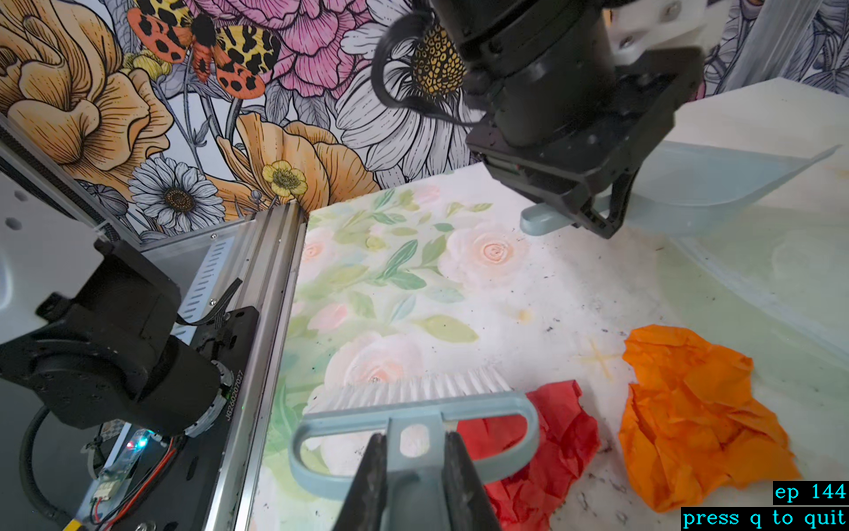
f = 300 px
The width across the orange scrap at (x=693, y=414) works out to 8.7 centimetres.
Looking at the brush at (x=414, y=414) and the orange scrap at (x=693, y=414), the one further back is the orange scrap.
